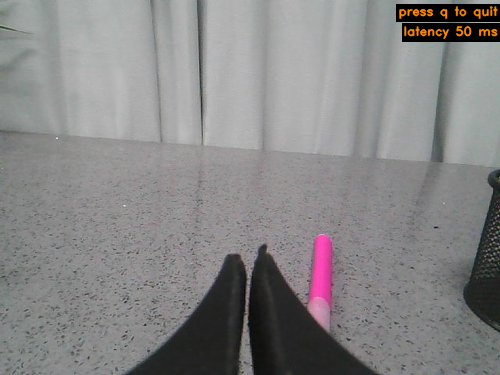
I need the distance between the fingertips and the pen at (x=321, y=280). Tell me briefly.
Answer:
Distance from the fingertips to the pen at (x=321, y=280): 18.0 cm.
